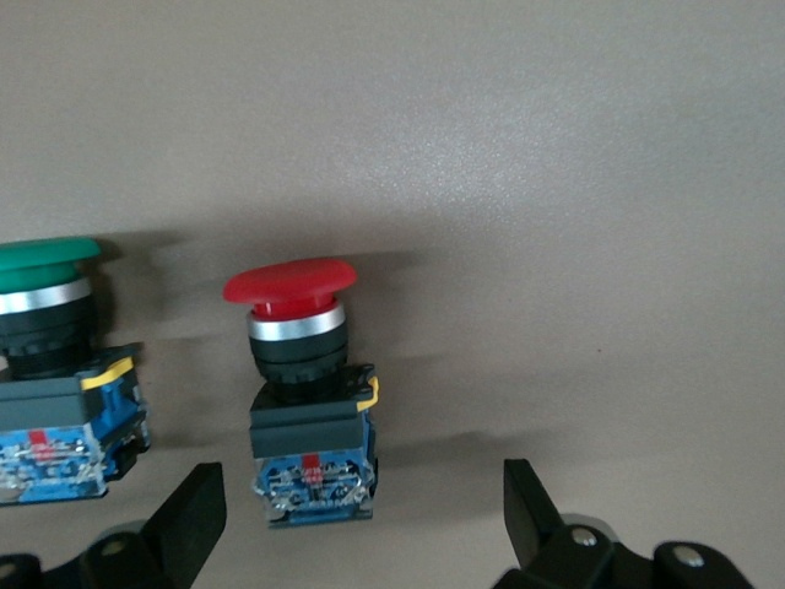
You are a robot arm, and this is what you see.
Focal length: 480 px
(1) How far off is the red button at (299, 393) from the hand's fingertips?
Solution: ~3.9 centimetres
